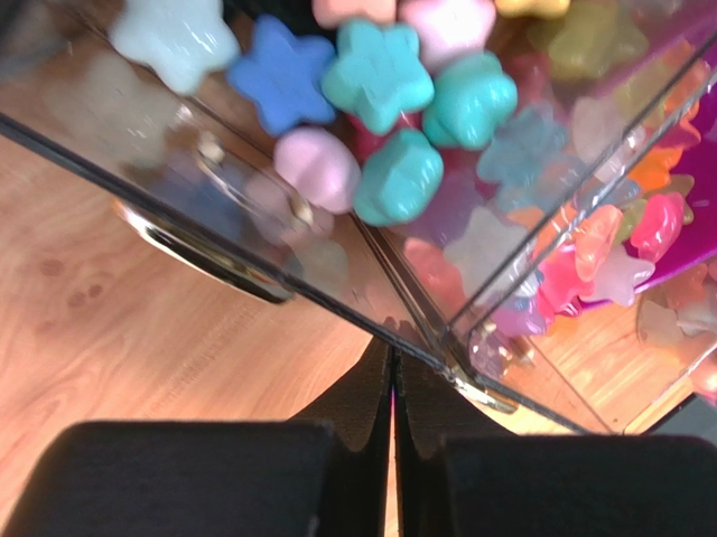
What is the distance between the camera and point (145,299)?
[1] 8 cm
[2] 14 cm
[2] 14 cm
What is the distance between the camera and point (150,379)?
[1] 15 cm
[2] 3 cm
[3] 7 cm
[1] 15 cm
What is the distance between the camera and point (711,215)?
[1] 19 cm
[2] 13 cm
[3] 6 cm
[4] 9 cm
[2] 13 cm
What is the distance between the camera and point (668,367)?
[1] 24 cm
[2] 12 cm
[1] 24 cm
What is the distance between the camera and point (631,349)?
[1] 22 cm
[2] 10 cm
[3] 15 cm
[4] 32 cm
[1] 22 cm
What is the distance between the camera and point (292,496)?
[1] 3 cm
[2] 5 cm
[1] 3 cm
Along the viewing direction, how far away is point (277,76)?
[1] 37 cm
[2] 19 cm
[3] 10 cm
[3] 10 cm
